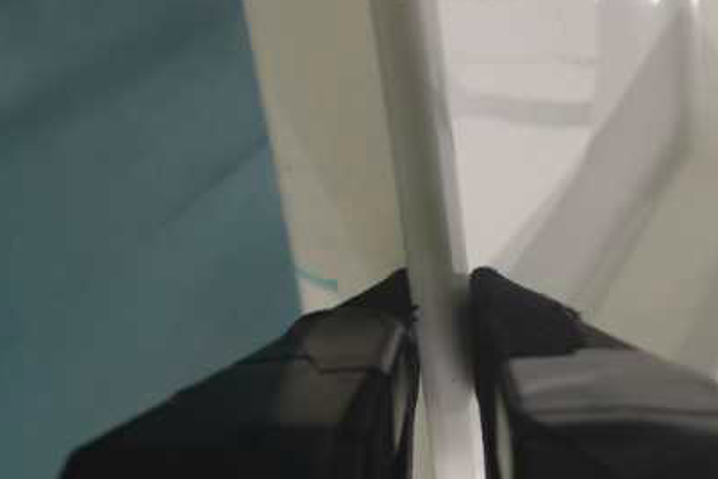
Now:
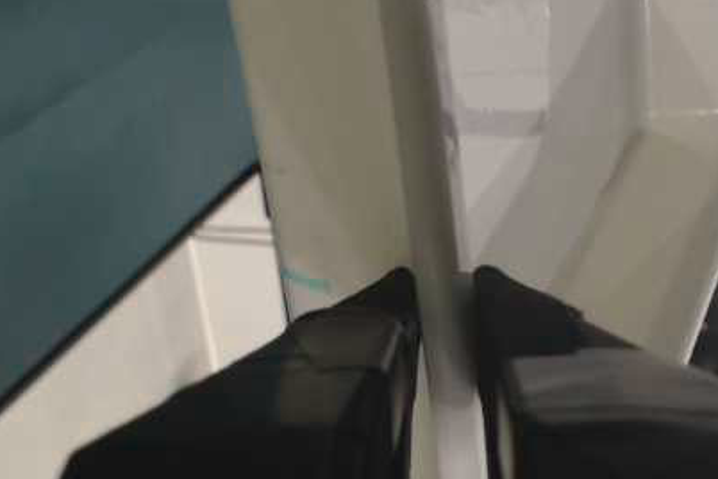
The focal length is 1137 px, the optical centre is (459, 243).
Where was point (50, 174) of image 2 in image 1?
[250, 220]
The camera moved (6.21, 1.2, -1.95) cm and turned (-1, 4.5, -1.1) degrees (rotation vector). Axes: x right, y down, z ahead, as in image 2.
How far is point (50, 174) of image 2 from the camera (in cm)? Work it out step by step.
In image 1: (250, 220)
Lens distortion: small
Without the rotation = (250, 220) rotated by (1, -4.5, 1.1) degrees = (157, 195)
Parallax in x = 157 − 50 = 107 px
Pixels from centre = 157 − 459 = -302 px
Depth = (focal length × move right − pixels from centre × move ahead) ÷ parallax = (1137 × 6.21 − (-302) × (-1.95)) ÷ 107 = (7060.77 − 588.9) ÷ 107 = 6471.87 ÷ 107 = 60.5 cm
